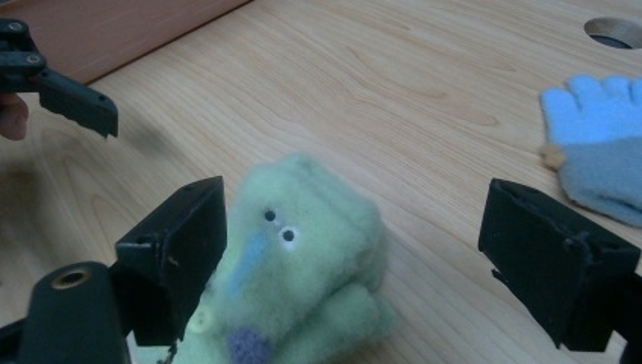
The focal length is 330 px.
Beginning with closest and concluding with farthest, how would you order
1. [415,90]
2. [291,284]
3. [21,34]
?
[291,284] → [21,34] → [415,90]

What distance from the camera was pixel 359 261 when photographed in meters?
0.134

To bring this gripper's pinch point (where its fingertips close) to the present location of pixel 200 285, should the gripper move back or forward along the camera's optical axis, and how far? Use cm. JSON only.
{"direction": "back", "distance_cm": 3.3}

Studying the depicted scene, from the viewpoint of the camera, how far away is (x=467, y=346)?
149 mm

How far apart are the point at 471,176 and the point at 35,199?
0.905ft

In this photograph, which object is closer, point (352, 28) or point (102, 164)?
point (102, 164)

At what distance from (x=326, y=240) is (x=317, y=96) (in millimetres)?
151

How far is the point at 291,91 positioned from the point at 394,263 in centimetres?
15.3

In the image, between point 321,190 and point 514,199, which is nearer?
point 514,199

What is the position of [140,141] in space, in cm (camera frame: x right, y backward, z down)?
(-12.9, -23.4, -2.8)

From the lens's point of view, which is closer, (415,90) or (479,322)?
(479,322)

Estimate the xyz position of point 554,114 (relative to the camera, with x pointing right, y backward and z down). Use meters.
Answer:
(0.159, -0.222, -0.045)

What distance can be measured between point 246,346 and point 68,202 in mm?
167

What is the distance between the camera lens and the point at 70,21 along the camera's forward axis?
0.240 meters

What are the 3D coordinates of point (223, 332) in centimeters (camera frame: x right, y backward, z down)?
(-3.5, -11.8, 5.4)

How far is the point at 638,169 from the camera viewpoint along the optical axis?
0.180 meters

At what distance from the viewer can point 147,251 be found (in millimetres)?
62

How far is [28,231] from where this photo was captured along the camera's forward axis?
7.69 inches

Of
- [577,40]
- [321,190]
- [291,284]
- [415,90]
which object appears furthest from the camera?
[577,40]

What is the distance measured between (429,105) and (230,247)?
17.9 centimetres

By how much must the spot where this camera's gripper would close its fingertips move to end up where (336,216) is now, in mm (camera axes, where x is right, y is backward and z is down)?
(-2, -23, 8)

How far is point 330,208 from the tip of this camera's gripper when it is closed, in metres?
0.026

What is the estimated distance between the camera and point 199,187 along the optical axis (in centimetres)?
8.8

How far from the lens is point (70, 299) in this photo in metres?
0.054

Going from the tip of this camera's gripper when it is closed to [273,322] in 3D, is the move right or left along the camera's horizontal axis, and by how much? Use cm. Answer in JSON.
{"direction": "left", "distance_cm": 2.6}

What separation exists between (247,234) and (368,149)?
0.114 m

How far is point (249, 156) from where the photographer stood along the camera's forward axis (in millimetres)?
221
